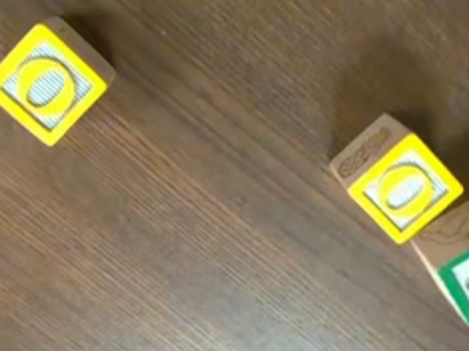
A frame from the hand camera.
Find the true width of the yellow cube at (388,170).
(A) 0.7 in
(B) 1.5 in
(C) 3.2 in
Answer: (B)
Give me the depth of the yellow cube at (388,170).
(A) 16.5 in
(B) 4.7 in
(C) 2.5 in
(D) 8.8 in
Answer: (D)
